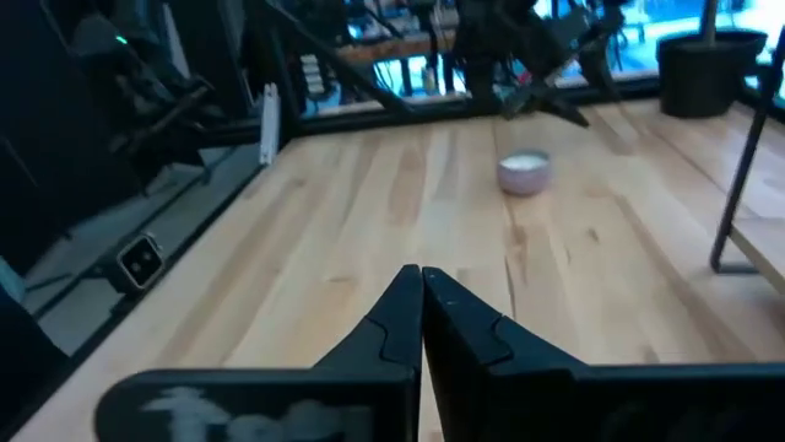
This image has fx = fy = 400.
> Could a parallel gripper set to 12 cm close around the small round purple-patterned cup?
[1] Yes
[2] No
[1]
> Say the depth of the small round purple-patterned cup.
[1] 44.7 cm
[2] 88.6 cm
[1]
